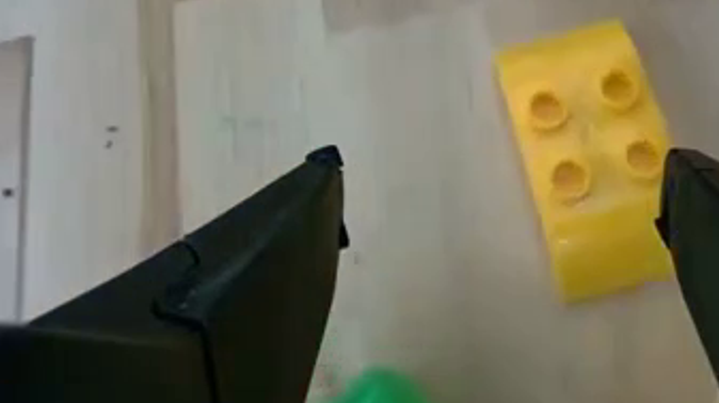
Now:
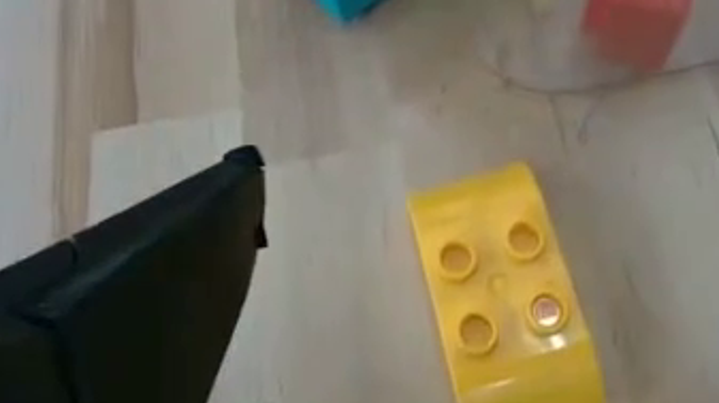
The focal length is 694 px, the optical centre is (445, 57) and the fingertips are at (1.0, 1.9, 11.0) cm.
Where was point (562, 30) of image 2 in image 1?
out of view
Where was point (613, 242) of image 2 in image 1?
[708, 96]
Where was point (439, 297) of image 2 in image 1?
[529, 146]
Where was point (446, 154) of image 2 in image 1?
[530, 13]
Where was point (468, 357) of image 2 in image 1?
[561, 202]
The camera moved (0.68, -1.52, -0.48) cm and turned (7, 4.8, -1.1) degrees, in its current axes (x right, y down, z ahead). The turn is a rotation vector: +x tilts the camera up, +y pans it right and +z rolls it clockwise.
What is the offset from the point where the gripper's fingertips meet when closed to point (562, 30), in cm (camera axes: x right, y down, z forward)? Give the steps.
In image 1: out of view, so can't triangulate
Depth: about 16.8 cm
Right of the camera = (x - centre x) * depth / focal length = (562 - 445) * 16.8 / 694 = 2.8 cm
Down from the camera = (y - centre y) * depth / focal length = (30 - 57) * 16.8 / 694 = -0.7 cm
Offset = (right, down, depth) - fingertips = (2.8, -0.7, 16.8) - (1.0, 1.9, 11.0) = (1.8, -2.6, 5.8) cm
Between the fingers? no
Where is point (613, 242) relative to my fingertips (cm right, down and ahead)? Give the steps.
In image 1: (708, 96)
Lens distortion: small
Without the rotation = (708, 96) rotated by (-7, -4.8, 1.1) degrees = (645, 184)
Disparity in y = 184 - 242 = -58 px
Pixels from centre = 184 - 57 = 127 px
Depth = (focal length * move down - pixels from centre * move ahead) / disparity = (694 * (-1.52) - 127 * (-0.48)) / (-58) = (-1054.88 - (-60.96)) / (-58) = -993.92 / (-58) = 17.1 cm
Right of the camera = (x - centre x) * depth / focal length = (613 - 445) * 17.1 / 694 = 4.1 cm
Down from the camera = (y - centre y) * depth / focal length = (242 - 57) * 17.1 / 694 = 4.6 cm
Offset = (right, down, depth) - fingertips = (4.1, 4.6, 17.1) - (1.0, 1.9, 11.0) = (3.1, 2.7, 6.1) cm
Between the fingers? no
